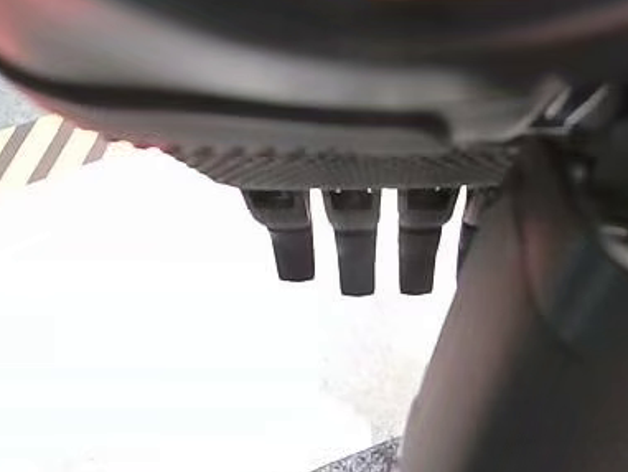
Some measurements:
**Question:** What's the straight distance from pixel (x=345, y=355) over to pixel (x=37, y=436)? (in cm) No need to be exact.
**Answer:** 31 centimeters

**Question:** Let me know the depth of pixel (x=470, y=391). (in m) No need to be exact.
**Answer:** 0.05 meters

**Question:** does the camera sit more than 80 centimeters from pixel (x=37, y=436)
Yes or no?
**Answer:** no

